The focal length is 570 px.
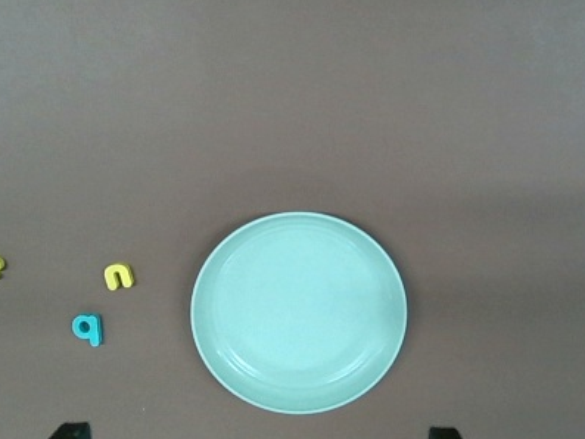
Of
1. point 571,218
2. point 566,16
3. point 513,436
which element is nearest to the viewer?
point 566,16

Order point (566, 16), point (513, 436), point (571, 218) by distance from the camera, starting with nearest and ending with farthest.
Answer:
1. point (566, 16)
2. point (571, 218)
3. point (513, 436)

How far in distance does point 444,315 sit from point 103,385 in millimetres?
343

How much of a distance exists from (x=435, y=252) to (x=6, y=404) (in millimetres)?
452

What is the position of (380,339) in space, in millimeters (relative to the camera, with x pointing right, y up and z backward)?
(84, -114, -539)

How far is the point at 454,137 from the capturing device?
0.509m

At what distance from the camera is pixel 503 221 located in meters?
0.524

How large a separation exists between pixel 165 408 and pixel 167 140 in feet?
0.879

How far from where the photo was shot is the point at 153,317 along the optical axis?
55.0 cm

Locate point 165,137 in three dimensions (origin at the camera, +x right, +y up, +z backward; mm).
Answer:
(-113, 73, -513)

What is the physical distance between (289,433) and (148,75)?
372mm

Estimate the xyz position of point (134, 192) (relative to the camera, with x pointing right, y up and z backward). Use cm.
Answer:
(-14.4, 2.5, -52.4)

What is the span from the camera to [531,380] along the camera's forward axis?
1.829 feet

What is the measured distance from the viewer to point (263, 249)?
530 millimetres

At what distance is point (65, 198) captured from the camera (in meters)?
0.526

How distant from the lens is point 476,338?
1.802 ft

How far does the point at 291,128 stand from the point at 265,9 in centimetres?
10.3

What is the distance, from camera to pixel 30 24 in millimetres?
493

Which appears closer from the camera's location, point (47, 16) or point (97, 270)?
point (47, 16)

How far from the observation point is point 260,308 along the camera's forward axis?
0.544 meters

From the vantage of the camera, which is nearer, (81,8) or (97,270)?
(81,8)

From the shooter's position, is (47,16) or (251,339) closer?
(47,16)

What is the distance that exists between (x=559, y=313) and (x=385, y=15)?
12.74 inches
